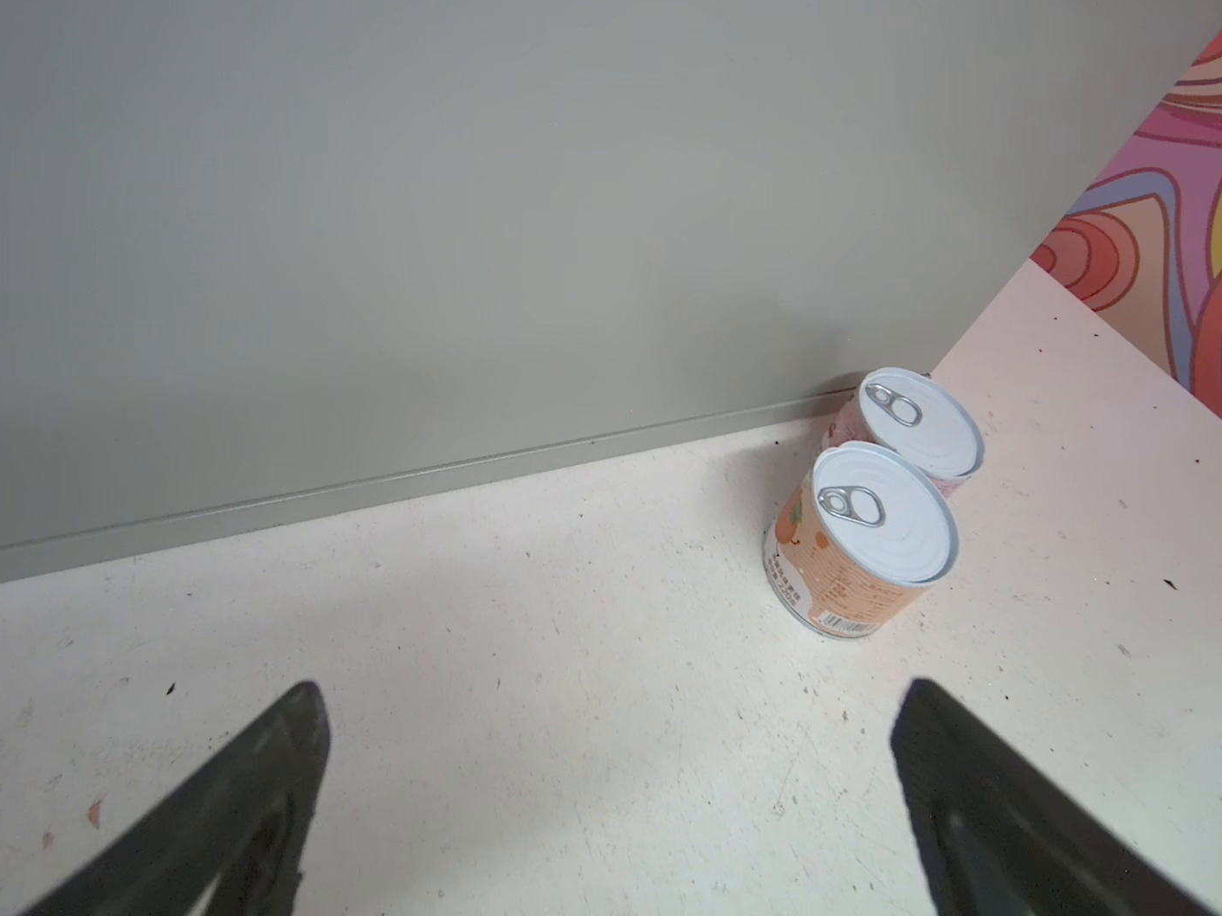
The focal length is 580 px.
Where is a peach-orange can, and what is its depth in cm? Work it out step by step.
Location: (862, 538)
Opposite edges: (779, 596), (929, 478)
Apparent size = √((929 - 779)² + (596 - 478)²) = 191 px
Physical size ≈ 9.6 cm
Distance = focal length · physical size / apparent size = 580 · 9.6 / 191 = 29.2 cm
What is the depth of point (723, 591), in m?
0.306
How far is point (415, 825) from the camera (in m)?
0.218
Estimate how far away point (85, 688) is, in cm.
22.1
